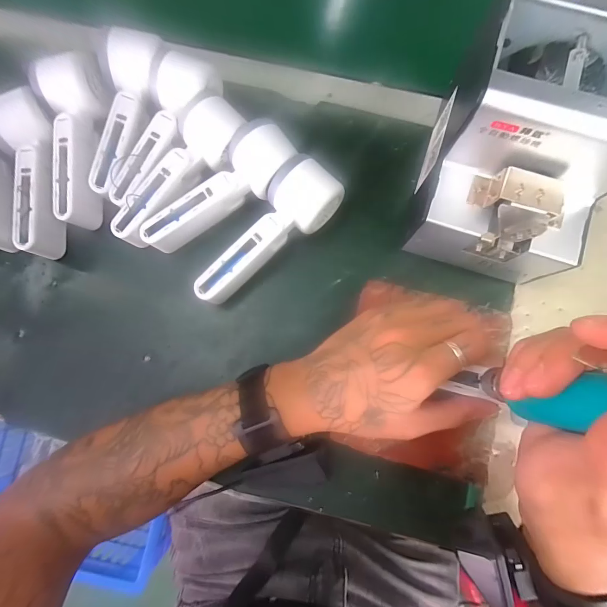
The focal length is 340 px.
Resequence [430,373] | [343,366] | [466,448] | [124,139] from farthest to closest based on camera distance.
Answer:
[124,139] → [466,448] → [343,366] → [430,373]

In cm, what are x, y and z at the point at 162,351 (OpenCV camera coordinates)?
(-14.0, 4.8, 33.4)

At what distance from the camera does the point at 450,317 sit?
236mm

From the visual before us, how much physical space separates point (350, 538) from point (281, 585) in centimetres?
9.6

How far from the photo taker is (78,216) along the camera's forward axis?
32.7cm

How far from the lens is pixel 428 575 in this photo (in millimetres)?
413

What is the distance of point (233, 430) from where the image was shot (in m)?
0.249

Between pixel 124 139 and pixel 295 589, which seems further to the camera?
pixel 295 589

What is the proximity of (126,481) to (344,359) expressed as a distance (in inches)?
7.17

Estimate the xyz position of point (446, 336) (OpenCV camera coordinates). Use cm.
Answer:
(9.5, 2.2, 22.4)

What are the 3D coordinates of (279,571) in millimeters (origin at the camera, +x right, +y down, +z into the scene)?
(-28, 306, 385)

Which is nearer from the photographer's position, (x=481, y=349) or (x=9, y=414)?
(x=481, y=349)

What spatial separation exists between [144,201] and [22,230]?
0.366 feet

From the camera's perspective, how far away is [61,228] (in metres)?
0.337

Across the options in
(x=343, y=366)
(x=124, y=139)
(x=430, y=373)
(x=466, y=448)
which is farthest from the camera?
(x=124, y=139)

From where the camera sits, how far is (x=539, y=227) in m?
0.254

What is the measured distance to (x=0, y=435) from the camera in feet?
2.281

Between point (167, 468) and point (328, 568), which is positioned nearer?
point (167, 468)

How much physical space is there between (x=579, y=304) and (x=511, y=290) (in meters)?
0.066

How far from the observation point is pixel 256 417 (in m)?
0.247

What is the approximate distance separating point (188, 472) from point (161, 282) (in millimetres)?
188

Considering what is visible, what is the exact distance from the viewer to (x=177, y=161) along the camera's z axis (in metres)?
0.321

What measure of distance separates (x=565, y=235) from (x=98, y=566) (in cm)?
82.8
